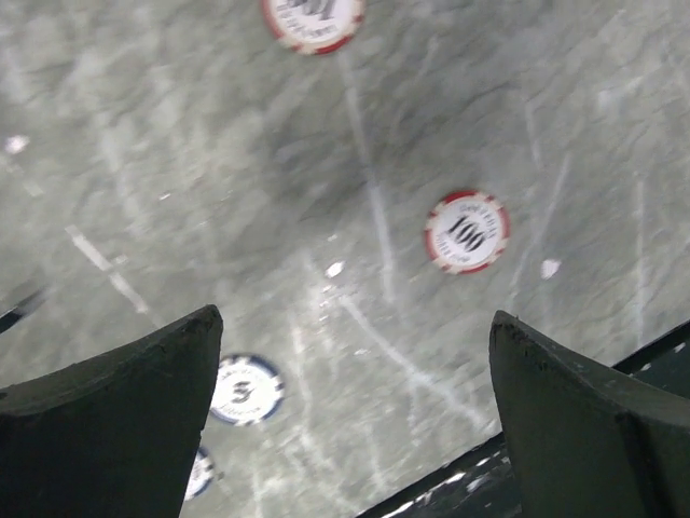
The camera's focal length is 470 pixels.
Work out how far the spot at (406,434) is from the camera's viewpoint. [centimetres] 25.4 cm, roughly.
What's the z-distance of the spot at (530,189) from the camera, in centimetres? Looks like 21.3 cm.
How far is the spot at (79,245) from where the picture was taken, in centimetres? Depth: 21.5 cm.
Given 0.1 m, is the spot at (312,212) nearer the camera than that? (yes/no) No
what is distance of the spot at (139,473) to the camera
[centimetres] I'd say 10.0 cm.
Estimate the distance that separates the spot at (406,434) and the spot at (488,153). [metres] It's about 0.155 m.
